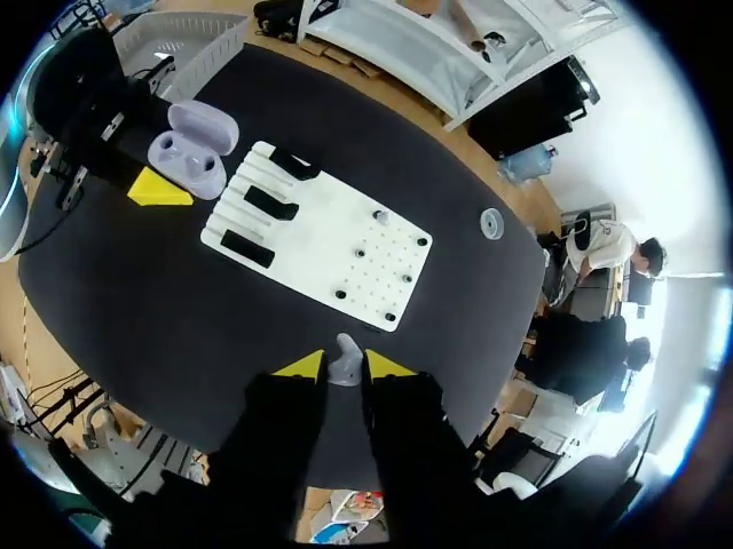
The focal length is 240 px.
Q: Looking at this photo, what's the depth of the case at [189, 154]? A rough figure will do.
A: 10 cm
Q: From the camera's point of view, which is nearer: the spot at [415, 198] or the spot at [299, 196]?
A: The spot at [299, 196]
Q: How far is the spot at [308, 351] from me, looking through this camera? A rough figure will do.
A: 31 cm
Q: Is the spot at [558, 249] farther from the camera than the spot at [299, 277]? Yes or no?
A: Yes
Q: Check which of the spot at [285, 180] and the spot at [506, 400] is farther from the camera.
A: The spot at [506, 400]
